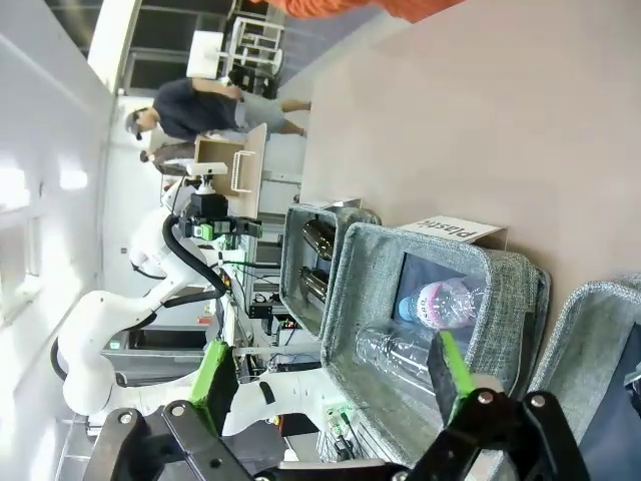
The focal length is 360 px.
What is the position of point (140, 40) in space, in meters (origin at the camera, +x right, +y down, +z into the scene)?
(-2.492, -2.852, 4.020)

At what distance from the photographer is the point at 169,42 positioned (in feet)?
13.790

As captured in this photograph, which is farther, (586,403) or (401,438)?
(401,438)

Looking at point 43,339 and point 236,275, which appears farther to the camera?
point 43,339

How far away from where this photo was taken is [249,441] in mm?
3722

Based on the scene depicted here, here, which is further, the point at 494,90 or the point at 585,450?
the point at 494,90

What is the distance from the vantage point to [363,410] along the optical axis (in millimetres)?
409

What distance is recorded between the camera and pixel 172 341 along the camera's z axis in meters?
5.255

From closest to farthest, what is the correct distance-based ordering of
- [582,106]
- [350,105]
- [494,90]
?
[582,106], [494,90], [350,105]

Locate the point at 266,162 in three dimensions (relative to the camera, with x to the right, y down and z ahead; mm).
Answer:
(-394, -613, 2580)

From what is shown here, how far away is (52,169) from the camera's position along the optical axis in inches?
120.38

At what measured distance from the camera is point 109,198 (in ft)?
14.665

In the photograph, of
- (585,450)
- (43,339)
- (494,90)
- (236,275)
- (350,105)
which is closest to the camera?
(585,450)

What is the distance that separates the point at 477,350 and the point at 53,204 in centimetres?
428.7

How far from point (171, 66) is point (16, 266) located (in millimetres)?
3343

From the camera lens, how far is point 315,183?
2.886ft

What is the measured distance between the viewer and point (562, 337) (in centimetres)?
21.2

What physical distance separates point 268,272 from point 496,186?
6.856ft

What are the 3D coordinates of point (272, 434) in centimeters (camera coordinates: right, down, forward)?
(-55.7, 216.9, 380.3)

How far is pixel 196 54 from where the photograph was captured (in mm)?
4380

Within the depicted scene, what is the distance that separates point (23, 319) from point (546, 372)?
13.012ft

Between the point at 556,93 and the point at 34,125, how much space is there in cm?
379.1

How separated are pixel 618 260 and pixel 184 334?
5.948 metres
